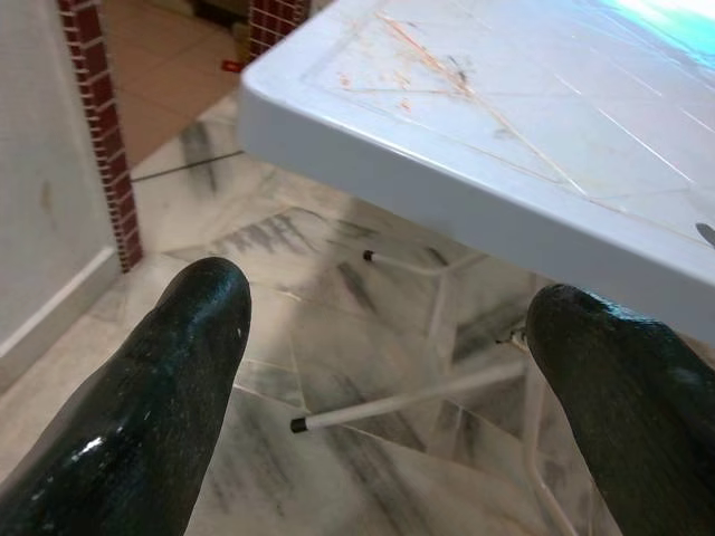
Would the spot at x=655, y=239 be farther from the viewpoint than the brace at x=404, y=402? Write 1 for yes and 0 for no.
0
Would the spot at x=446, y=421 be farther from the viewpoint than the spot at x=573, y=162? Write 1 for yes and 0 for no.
1
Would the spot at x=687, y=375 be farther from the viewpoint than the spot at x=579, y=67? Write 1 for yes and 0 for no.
0
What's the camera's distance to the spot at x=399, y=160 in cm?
26.3cm
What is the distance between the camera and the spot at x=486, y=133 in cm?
29.7cm
